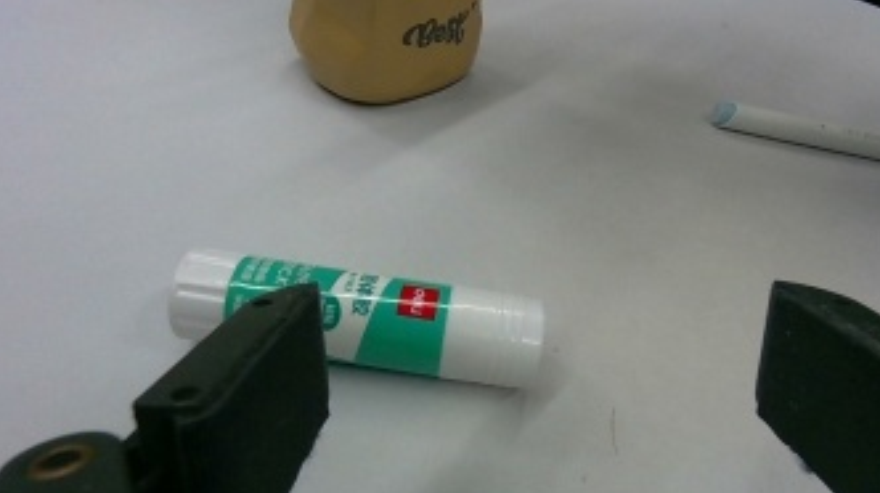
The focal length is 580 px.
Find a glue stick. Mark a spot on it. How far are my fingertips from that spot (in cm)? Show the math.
Where the fingertips would meet: at (547, 311), depth ≈ 11.4 cm
Glue stick: at (430, 329), depth ≈ 14.9 cm
Forward = object depth - fingertip depth = 14.9 - 11.4 = 3.5 cm
Right of the fingertips ≈ -2.7 cm
Down from the fingertips ≈ 0.7 cm
Total distance = √(forward² + right² + down²) = √(3.5² + (-2.7)² + 0.7²) = 4.5 cm
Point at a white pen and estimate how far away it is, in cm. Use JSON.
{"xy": [746, 120], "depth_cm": 28.0}
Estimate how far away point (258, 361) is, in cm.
7.2
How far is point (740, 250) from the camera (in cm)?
22.4
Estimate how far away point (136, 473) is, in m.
0.063
